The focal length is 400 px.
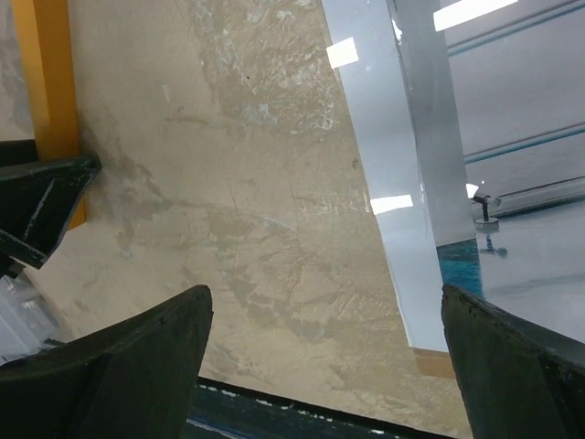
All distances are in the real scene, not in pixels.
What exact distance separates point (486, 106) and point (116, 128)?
0.238 m

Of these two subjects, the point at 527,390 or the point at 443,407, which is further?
the point at 443,407

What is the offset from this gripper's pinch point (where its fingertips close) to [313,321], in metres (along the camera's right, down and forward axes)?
(0.002, 0.041, 0.120)

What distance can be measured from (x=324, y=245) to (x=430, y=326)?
74 millimetres

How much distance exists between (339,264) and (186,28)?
15.2cm

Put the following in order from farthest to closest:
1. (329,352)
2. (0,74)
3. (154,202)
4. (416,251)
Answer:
(0,74) → (154,202) → (329,352) → (416,251)

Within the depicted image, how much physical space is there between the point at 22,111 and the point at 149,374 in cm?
32.4

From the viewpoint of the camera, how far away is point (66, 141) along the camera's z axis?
1.008 feet

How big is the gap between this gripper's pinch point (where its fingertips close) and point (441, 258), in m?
0.074

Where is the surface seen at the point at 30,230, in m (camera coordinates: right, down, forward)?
(-0.170, 0.007, 0.274)

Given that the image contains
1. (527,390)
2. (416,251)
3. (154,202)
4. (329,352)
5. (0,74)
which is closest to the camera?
(527,390)

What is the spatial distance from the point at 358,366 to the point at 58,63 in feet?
0.918

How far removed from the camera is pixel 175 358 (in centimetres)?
11.4

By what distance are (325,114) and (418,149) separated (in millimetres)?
49

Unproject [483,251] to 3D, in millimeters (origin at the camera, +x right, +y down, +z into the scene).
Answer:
(88, 15, 176)

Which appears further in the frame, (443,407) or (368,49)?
(443,407)

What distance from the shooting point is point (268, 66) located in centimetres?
19.7

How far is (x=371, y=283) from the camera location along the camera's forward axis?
8.84 inches

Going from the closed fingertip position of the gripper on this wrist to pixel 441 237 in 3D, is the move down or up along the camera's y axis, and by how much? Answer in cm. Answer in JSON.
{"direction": "up", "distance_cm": 2.0}

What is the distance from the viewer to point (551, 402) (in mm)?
69

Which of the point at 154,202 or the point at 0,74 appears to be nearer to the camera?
the point at 154,202

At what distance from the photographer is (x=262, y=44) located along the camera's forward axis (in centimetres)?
19.3

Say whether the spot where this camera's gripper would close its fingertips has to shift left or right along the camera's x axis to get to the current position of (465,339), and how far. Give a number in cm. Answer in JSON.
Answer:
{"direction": "right", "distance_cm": 4.0}

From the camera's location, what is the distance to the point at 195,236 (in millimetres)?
293

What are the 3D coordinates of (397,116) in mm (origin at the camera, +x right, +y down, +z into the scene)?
(46, -45, 170)

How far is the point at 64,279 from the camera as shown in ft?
1.497

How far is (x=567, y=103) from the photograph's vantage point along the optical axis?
0.134 metres
